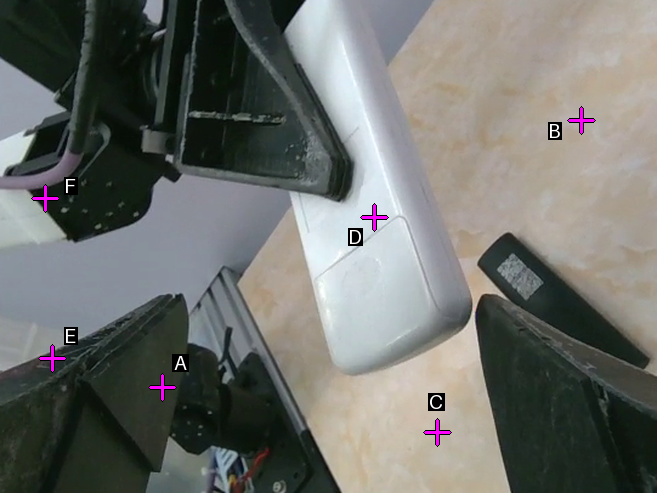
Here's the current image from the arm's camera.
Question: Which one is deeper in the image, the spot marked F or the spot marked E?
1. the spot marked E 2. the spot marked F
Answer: 2

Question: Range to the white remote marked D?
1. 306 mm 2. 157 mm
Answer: 2

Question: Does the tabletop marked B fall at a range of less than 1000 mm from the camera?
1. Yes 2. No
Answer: 1

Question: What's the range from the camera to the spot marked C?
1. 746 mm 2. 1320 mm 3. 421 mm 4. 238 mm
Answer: 3

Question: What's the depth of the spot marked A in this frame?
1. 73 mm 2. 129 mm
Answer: 2

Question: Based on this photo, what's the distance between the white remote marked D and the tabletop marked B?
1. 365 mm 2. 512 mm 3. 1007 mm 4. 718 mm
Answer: 1

